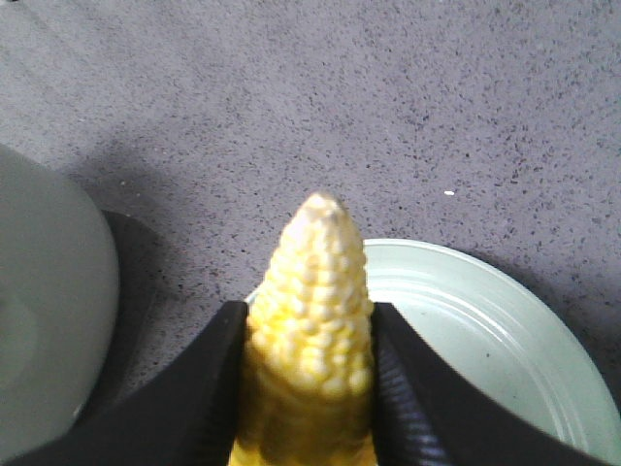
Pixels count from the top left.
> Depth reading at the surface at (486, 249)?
251 mm
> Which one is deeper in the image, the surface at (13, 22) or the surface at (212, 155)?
The surface at (13, 22)
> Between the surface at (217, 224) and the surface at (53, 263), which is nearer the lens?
The surface at (53, 263)
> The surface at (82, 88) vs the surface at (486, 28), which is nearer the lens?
The surface at (486, 28)
